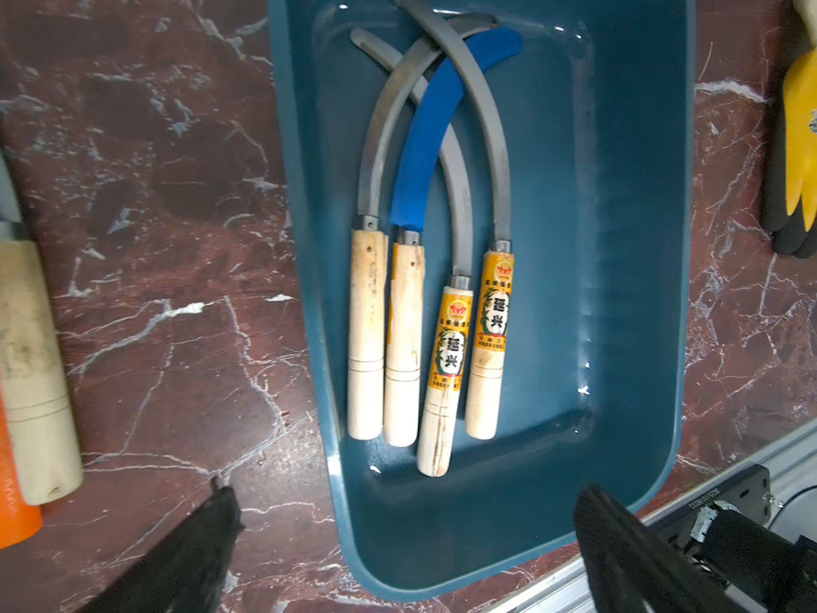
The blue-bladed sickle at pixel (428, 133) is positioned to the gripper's right.
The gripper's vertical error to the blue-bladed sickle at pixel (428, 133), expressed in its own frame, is 8.1 cm up.
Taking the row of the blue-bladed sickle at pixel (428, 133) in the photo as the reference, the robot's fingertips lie below it.
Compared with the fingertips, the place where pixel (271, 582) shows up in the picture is lower.
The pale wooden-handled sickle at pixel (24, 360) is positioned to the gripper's left.
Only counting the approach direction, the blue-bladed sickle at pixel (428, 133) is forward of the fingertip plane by 18.7 cm.
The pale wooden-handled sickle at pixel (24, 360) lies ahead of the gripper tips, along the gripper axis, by 8.0 cm.
